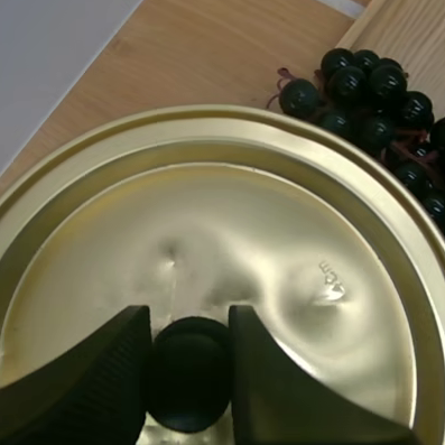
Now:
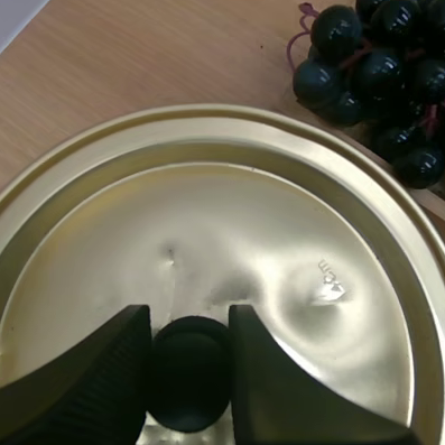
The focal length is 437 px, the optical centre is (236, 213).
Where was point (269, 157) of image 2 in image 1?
moved
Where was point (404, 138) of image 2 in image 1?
hidden
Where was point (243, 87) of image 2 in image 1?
hidden
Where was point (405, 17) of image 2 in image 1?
[353, 83]
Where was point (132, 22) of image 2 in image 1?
[150, 85]
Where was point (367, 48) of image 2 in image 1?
[327, 105]
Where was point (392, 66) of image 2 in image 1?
[342, 123]
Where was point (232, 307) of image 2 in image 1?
moved
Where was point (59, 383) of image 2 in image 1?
on the gripper
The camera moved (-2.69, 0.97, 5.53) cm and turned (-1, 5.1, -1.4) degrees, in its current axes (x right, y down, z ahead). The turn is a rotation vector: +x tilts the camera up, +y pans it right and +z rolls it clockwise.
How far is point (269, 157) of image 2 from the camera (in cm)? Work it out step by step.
Match in image 1: it moved, so can't triangulate
Depth by eye ≈ 14.4 cm
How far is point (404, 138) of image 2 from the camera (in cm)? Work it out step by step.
Match in image 1: hidden, so can't triangulate
Depth by eye ≈ 18.9 cm
